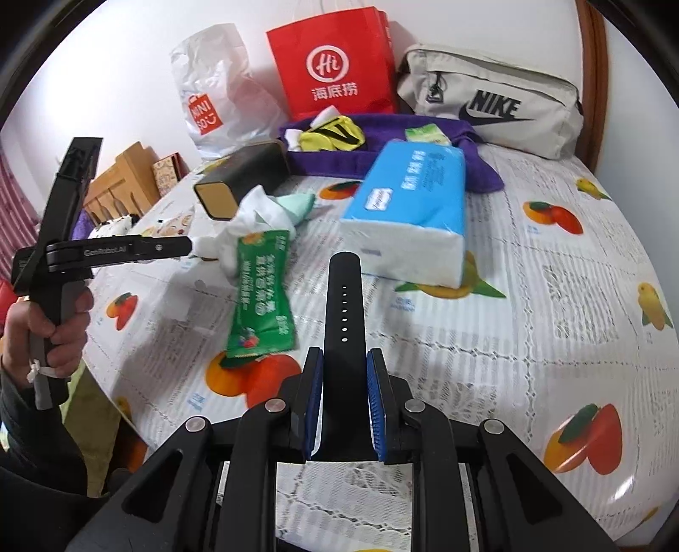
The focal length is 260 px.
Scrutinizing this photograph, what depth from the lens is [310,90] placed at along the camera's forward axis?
0.427 metres

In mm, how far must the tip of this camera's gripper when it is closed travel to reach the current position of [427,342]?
65

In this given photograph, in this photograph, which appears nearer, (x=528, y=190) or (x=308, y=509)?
(x=308, y=509)

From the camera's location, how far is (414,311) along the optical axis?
183 millimetres

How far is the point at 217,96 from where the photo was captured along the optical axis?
378mm

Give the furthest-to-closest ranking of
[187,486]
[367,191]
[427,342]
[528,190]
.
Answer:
[528,190]
[367,191]
[427,342]
[187,486]

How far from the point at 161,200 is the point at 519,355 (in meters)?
0.670

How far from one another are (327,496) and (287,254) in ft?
0.679

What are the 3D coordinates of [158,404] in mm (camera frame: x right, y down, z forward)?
(-157, 97, 162)

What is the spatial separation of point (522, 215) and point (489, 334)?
0.162m

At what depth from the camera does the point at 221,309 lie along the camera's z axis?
218mm

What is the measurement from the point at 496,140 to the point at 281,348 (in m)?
0.475

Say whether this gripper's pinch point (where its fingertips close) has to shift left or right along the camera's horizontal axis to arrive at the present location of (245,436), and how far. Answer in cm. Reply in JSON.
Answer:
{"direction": "left", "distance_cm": 2.8}

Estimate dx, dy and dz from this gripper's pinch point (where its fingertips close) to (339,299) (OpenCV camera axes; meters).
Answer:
(-0.004, -0.030, 0.016)

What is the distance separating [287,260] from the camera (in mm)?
241

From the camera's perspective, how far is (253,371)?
174 millimetres

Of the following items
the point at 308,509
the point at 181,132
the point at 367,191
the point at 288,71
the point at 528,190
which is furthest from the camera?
the point at 181,132

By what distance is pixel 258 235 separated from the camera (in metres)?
0.244

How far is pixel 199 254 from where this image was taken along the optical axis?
26.9 cm

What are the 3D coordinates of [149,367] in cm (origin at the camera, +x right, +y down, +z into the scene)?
(-18.5, 7.4, 18.8)

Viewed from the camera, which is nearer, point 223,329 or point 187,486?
point 187,486

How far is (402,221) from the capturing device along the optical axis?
163 mm

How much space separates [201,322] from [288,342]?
0.095 metres

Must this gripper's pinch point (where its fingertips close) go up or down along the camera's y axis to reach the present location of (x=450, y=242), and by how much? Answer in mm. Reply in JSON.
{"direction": "up", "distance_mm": 67}

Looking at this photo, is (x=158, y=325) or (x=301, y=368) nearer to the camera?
(x=301, y=368)

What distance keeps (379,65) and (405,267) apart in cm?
43.9

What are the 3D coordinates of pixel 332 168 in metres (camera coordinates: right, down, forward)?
(-0.017, -0.164, 0.329)
